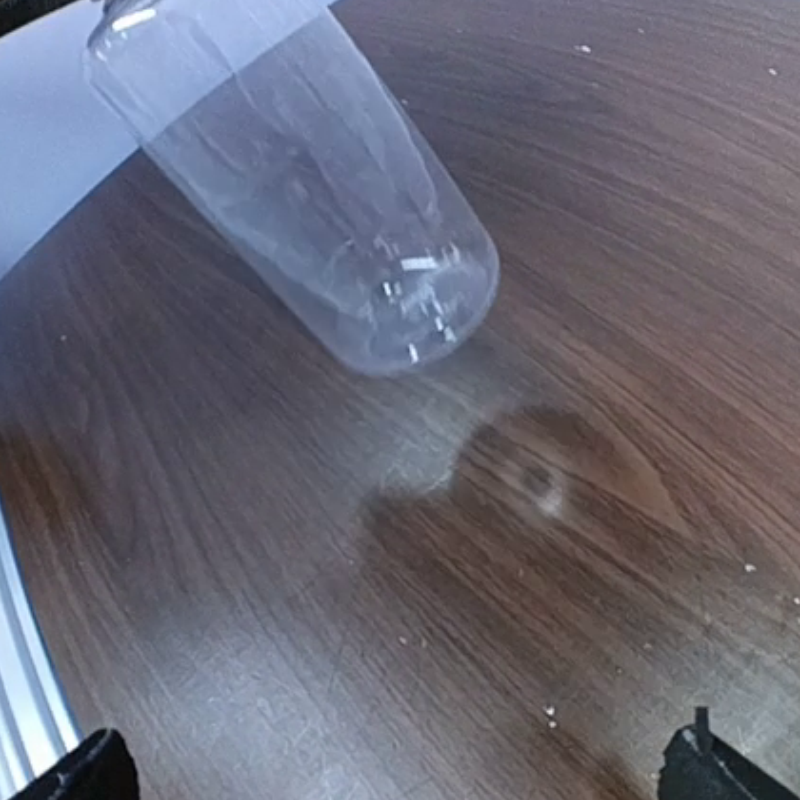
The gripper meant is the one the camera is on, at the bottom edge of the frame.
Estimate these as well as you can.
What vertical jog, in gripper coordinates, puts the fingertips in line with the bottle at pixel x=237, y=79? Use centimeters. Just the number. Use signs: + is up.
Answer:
11.0
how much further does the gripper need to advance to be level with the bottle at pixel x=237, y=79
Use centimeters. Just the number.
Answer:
9.6
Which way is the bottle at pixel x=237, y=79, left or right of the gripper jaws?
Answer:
left
